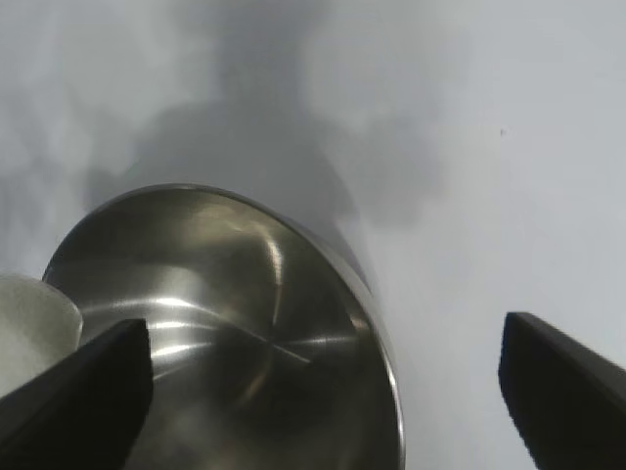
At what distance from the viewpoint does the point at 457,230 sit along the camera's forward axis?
0.27 metres

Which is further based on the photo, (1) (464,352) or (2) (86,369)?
(1) (464,352)

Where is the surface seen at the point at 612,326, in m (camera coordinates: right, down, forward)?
(0.146, 0.050, 0.249)

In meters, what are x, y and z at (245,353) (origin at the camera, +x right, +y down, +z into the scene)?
(-0.042, 0.077, 0.297)

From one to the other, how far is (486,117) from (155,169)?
0.20m

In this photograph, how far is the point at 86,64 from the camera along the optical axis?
0.34 meters

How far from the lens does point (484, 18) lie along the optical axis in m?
0.26

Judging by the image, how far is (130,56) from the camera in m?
0.33

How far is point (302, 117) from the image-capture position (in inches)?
11.68

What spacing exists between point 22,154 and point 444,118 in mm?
294

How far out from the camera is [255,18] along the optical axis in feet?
1.00

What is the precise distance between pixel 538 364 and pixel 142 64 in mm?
306

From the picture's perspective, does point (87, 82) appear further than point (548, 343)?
Yes

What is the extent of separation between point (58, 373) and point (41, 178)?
308 mm

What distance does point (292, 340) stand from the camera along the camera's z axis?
29.2 centimetres

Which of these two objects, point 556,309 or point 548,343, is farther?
point 556,309

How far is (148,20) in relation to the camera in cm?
32.8

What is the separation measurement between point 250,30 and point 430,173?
139 millimetres

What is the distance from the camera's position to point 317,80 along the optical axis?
29.3cm

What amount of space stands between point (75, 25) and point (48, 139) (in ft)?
0.26

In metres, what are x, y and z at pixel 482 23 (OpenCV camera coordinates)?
(0.087, -0.105, 0.265)
